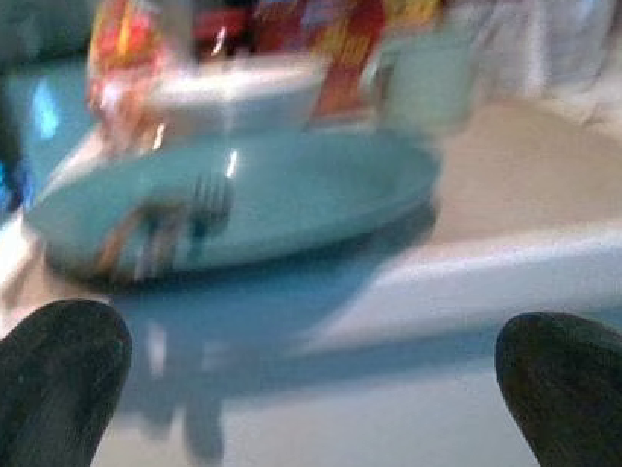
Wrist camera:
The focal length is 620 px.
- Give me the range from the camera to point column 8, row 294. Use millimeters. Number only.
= 314
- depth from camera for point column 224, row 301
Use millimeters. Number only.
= 281
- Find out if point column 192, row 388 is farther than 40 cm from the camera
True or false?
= False
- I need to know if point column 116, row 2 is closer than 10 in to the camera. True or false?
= False
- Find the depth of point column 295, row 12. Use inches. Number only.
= 23.5
